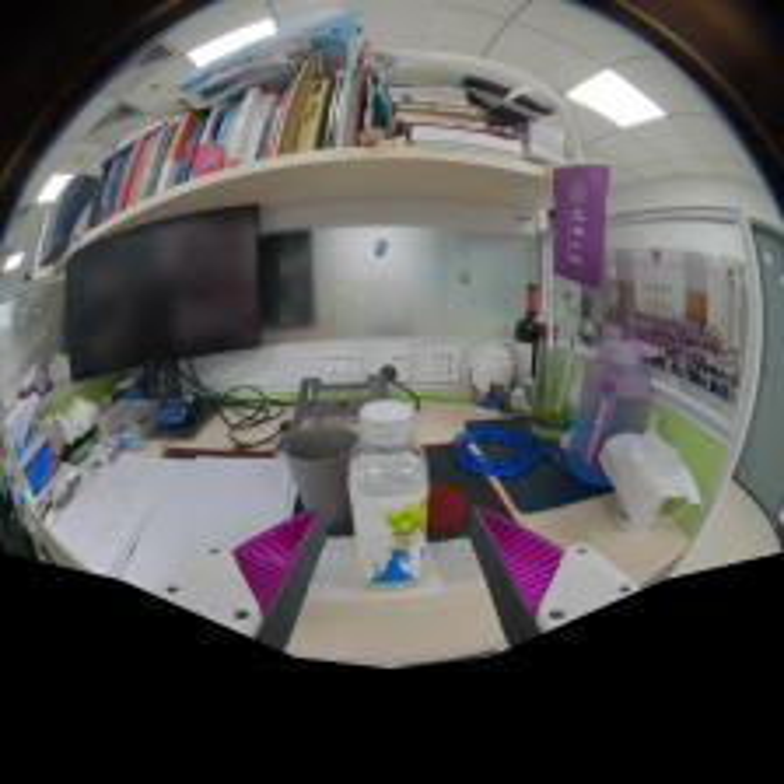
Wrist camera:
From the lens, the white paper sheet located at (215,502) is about 34 cm away.
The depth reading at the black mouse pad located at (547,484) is 39 cm.
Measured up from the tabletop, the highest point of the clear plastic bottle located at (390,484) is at 18 cm.
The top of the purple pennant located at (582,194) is 46 cm above the tabletop.
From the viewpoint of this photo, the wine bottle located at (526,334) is 62 cm away.
